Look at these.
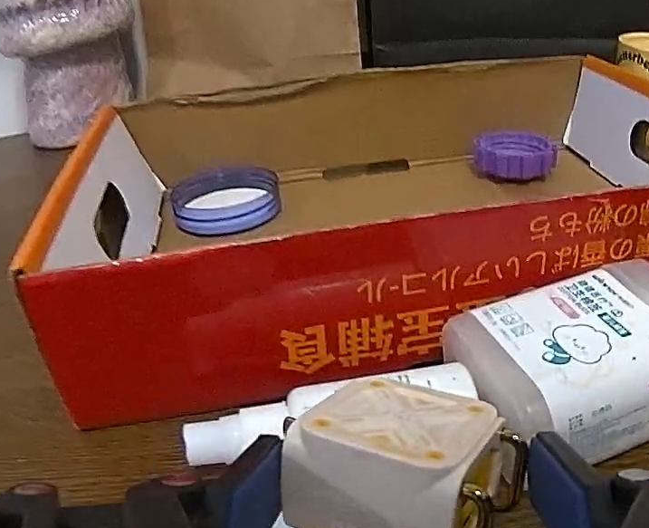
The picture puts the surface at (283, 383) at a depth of 9.6 inches.
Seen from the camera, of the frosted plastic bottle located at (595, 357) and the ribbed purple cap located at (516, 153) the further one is the ribbed purple cap.
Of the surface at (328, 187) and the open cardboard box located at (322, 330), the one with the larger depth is the surface at (328, 187).
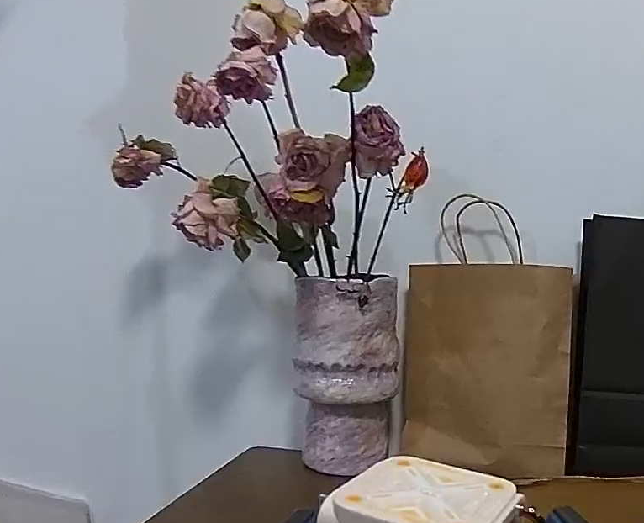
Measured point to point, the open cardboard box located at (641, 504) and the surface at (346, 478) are 13.8 inches apart.
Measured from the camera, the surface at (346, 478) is 28.2 inches away.
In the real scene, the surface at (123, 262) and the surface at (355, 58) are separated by 21.5 inches, point to point.
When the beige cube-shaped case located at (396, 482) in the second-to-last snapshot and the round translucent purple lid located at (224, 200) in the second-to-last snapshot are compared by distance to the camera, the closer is the beige cube-shaped case.
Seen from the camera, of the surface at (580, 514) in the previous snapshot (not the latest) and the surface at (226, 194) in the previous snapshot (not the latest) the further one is the surface at (226, 194) in the previous snapshot (not the latest).
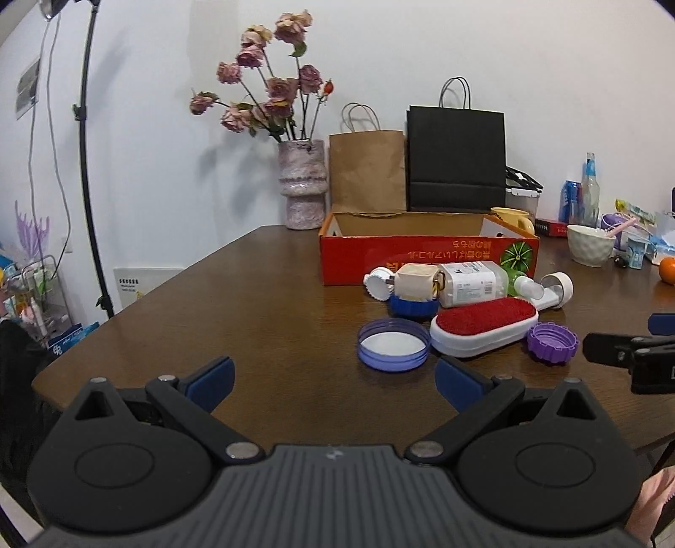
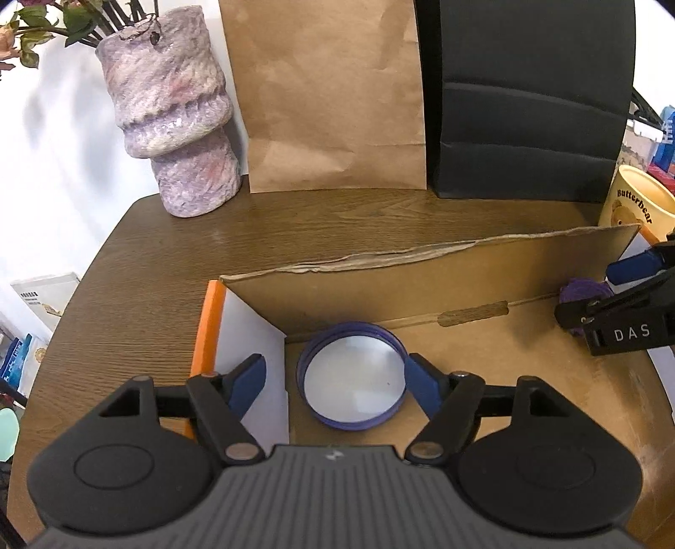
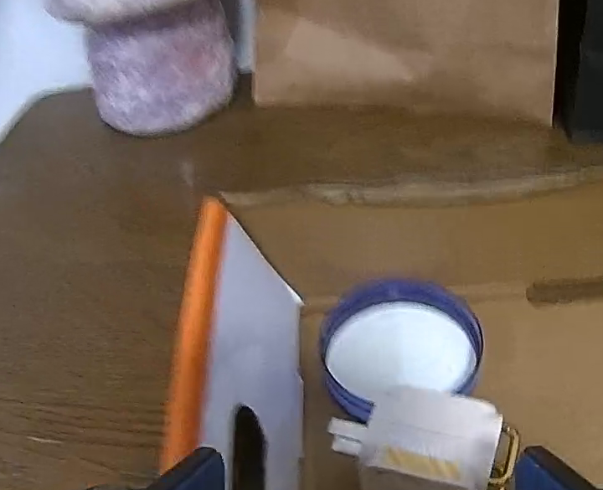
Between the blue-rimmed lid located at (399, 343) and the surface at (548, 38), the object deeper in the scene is the surface at (548, 38).
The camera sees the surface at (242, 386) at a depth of 8.0 inches.
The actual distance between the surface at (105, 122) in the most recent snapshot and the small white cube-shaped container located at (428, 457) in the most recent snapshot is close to 14.0 inches.
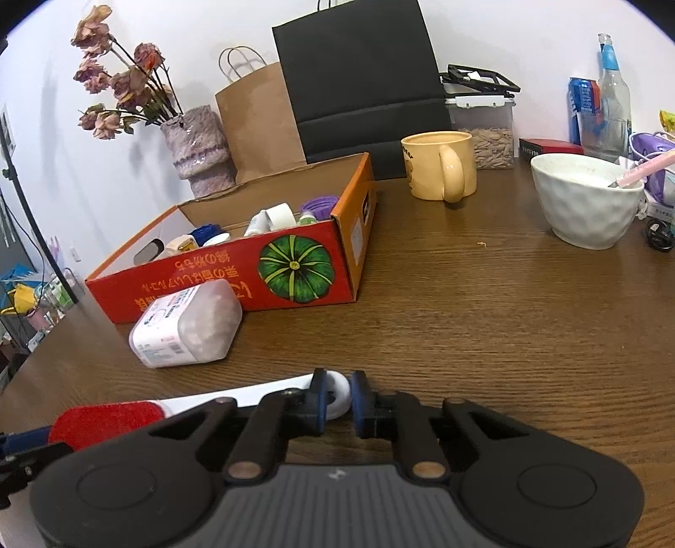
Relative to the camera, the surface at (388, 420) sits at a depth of 3.6 inches.
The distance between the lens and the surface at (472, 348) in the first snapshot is 8.2 inches.
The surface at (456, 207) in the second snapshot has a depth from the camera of 31.1 inches.
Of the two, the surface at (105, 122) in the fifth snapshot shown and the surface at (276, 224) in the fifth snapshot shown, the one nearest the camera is the surface at (276, 224) in the fifth snapshot shown.
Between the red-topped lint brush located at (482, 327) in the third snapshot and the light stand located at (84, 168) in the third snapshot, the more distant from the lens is the light stand.
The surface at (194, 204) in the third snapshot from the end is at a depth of 12.9 inches.
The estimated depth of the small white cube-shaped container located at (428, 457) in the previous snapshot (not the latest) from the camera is 7.1 inches.
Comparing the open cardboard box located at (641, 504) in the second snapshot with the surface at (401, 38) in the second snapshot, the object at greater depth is the surface at (401, 38) in the second snapshot.
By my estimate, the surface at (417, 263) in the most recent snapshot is 10.3 inches from the camera.
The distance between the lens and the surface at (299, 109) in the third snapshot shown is 31.6 inches.
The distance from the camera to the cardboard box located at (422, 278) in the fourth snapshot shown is 7.2 inches.
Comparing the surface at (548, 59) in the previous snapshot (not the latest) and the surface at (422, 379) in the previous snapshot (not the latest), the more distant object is the surface at (548, 59) in the previous snapshot (not the latest).
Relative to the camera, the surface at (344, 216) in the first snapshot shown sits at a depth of 15.3 inches.
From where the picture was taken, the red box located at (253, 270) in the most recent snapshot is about 9.1 inches away.
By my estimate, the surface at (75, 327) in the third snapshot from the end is 9.5 inches from the camera.
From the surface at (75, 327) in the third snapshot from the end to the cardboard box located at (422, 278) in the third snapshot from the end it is 13.1 inches.
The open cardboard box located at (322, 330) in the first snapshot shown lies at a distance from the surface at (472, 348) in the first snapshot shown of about 2.2 inches.
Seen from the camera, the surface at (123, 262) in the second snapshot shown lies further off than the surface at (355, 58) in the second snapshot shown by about 15.2 inches.
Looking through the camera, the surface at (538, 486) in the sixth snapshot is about 1.8 inches away.
